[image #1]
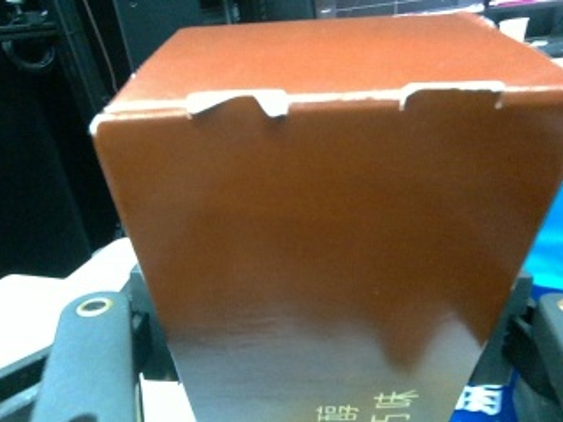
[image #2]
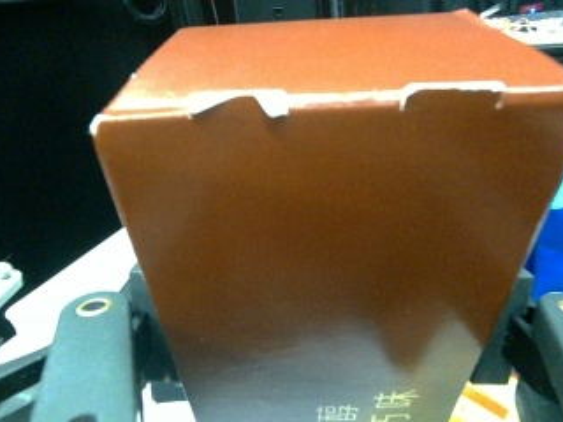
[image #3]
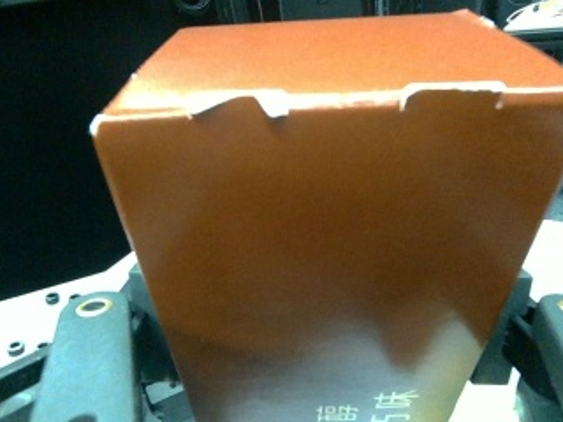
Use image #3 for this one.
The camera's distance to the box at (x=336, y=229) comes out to 2.2 in.
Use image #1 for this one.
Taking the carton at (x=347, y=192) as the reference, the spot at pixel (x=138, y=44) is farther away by 53.8 in.
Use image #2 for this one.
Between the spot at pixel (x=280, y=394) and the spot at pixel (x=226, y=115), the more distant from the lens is the spot at pixel (x=280, y=394).
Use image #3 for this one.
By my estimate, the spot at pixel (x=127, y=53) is 46.8 in from the camera.
